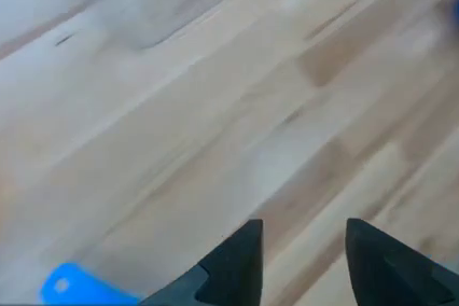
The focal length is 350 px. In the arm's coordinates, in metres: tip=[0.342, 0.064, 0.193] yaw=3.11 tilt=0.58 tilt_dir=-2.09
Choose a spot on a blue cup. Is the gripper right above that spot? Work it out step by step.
Blue cup: pixel (81, 286)
Where the gripper would land: (220, 233)
Gap right in the image ≈ -0.106 m
Gap up in the image ≈ -0.039 m
Image right, in the arm's axes = (cos(yaw), sin(yaw)) = (cos(3.11), sin(3.11)) = (-1.000, 0.032)
Image up, in the arm's axes = (-sin(yaw), cos(yaw)) = (-0.032, -1.000)
Move = gap right × image right + gap up × image up = -0.106 × (-1.000, 0.032) + (-0.039) × (-0.032, -1.000) = (0.107, 0.036) m
Goal = tip + move = (0.342, 0.064) + (0.107, 0.036) = (0.449, 0.100) m
Distance to move = √(0.107² + 0.036²) = 0.113 m
Lined up (within 0.02 m)? 0.113 ≥ 0.02, so no
